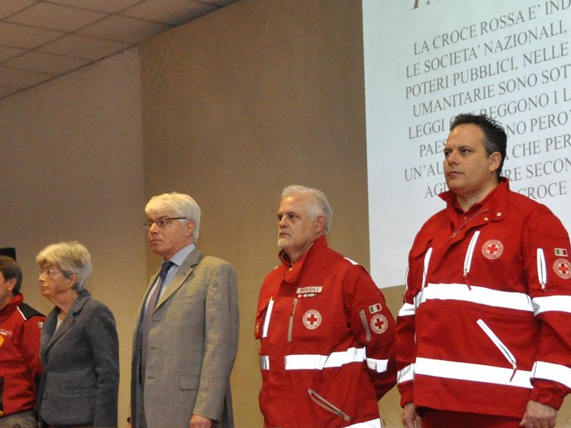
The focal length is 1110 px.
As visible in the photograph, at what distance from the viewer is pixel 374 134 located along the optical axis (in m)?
5.83

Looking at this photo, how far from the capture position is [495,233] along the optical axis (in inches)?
110

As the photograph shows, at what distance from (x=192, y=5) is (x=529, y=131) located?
270 cm

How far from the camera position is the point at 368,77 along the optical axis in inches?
231

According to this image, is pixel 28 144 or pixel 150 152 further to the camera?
pixel 28 144

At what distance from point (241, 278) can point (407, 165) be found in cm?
155

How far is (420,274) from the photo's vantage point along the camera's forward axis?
2.99m

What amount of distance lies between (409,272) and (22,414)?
2.10 meters

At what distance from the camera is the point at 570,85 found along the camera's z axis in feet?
16.1

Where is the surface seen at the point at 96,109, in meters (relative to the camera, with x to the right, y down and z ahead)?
(-1.38, -0.76, 8.14)

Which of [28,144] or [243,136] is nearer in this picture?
[243,136]

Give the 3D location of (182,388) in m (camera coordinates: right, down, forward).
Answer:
(-0.33, 0.56, 3.53)

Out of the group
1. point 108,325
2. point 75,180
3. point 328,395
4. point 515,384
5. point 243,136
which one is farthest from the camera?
point 75,180

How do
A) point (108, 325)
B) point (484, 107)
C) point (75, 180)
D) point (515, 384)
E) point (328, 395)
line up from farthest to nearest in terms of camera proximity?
1. point (75, 180)
2. point (484, 107)
3. point (108, 325)
4. point (328, 395)
5. point (515, 384)

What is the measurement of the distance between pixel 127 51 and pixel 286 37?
1774 mm

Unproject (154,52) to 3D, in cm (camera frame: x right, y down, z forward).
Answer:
(-88, -108, 751)

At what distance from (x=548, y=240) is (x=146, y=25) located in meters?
5.03

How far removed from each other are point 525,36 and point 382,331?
92.5 inches

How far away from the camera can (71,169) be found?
8.38 m

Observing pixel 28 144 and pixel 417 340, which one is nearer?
pixel 417 340

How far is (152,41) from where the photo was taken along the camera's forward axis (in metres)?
7.55

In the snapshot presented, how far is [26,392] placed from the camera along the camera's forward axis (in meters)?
4.47

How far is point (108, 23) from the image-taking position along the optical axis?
7302 mm
